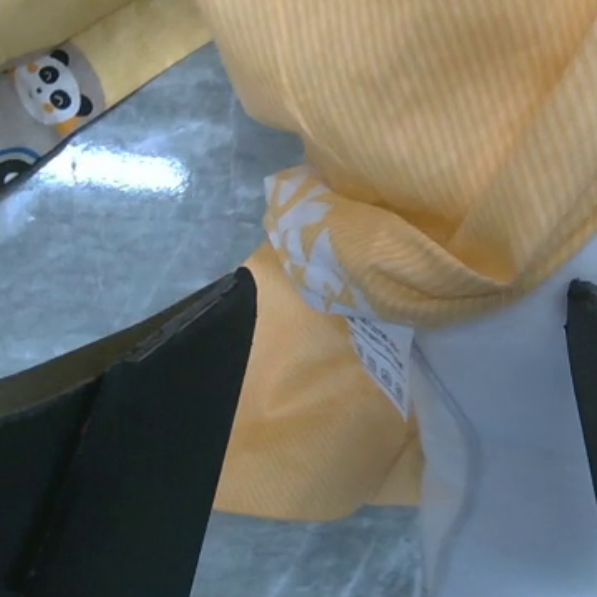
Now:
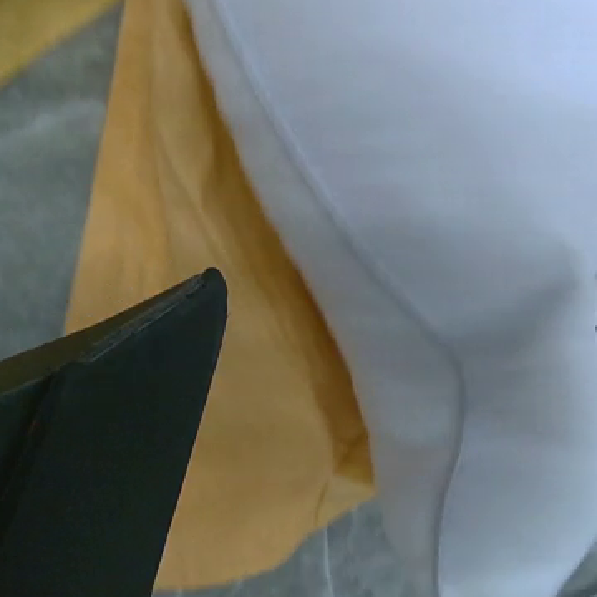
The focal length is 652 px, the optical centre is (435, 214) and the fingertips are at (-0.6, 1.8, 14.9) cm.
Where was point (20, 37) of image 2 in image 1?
[138, 59]
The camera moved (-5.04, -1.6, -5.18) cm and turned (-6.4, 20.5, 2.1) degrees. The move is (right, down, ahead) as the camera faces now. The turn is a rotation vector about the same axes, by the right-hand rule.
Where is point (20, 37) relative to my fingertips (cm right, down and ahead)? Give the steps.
Match in image 1: (138, 59)
Lens distortion: small
Without the rotation = (138, 59) rotated by (6.4, -20.5, -2.1) degrees = (-249, -60)
Shift in x = -249 - 20 = -269 px
Pixels from centre = -249 - 435 = -684 px
Depth = (focal length * move right - pixels from centre * move ahead) / shift = (652 * (-5.04) - (-684) * (-5.18)) / (-269) = (-3286.08 - 3543.12) / (-269) = -6829.2 / (-269) = 25.4 cm
Right of the camera: about -16.4 cm
Down from the camera: about -7.0 cm
Offset = (right, down, depth) - fingertips = (-16.4, -7.0, 25.4) - (-0.6, 1.8, 14.9) = (-15.8, -8.8, 10.5) cm
Would the fingertips close on that exact spot? no
